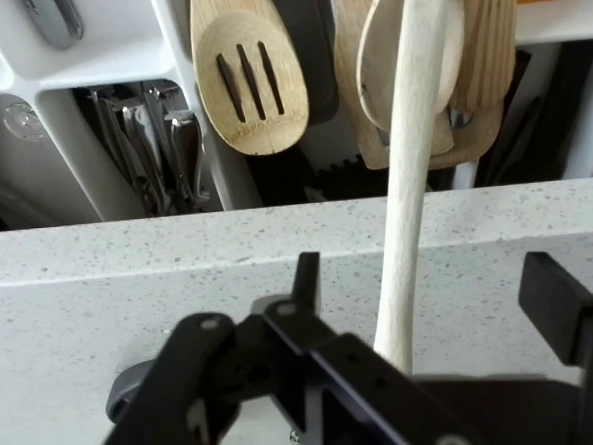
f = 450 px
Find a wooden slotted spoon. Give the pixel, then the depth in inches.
(251, 132), 10.6 inches
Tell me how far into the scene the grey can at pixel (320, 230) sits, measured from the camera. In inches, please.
no grey can in this image
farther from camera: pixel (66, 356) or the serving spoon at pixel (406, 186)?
pixel (66, 356)
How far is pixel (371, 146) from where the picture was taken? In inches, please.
11.5
